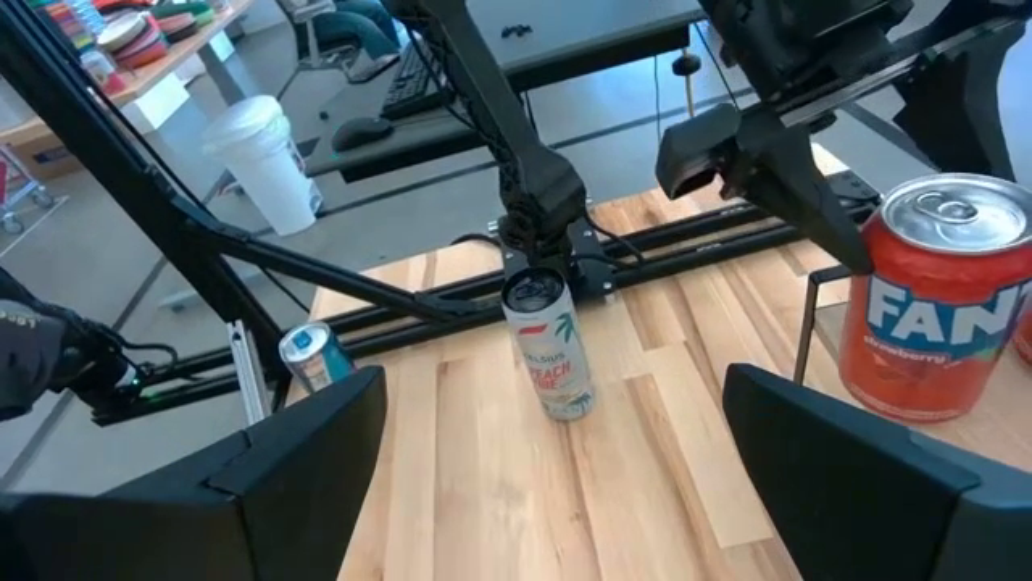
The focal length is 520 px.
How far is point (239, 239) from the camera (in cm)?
53.4
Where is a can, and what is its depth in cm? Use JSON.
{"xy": [932, 309], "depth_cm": 22.5}
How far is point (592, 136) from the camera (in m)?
2.644
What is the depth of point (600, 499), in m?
0.447
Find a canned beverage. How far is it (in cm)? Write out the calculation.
Location: (536, 291)
Edge pixels: (523, 355), (580, 332)
Span in pixels = √((580 − 523)² + (355 − 332)²) = 61 px
True span ≈ 5.2 cm
Distance from the camera = focal length × true span ÷ span in pixels = 520 × 5.2 ÷ 61 = 44.3 cm
